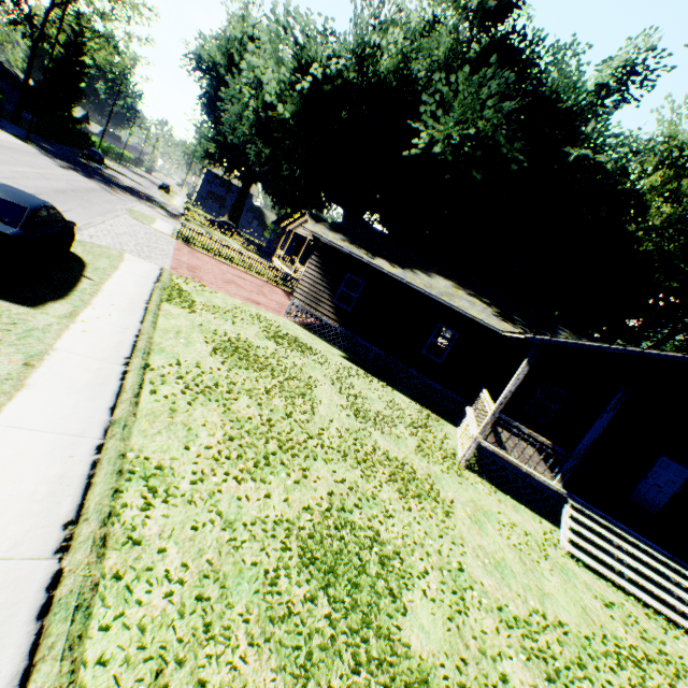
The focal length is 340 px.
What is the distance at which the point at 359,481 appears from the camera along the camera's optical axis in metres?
7.19

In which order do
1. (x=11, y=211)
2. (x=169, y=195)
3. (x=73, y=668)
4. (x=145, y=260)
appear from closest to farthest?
(x=73, y=668) < (x=11, y=211) < (x=145, y=260) < (x=169, y=195)

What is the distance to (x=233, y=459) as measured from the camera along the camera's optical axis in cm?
585

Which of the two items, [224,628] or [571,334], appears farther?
[571,334]

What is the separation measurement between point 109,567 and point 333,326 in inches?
565

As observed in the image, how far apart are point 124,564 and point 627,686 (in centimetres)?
783

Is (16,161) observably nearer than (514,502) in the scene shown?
No

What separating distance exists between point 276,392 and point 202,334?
315cm

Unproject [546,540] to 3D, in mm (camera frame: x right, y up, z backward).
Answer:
(5334, -5164, -9055)

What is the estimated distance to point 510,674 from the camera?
465 centimetres

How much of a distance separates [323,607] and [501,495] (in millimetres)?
8109

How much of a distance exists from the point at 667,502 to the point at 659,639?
8551mm

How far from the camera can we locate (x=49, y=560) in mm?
3166

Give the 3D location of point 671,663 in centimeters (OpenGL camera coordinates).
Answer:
(641, -626, -674)

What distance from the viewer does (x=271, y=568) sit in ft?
14.2

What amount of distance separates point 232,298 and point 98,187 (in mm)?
20900

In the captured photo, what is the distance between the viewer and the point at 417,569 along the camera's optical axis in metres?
5.62

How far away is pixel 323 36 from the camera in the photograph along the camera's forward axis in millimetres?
18219

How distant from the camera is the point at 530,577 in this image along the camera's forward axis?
23.1 feet

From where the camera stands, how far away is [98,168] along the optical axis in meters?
42.8

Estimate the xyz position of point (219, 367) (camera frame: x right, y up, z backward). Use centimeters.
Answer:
(-318, -59, -881)

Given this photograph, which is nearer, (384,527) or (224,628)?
(224,628)

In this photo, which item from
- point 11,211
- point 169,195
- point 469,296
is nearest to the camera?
point 11,211
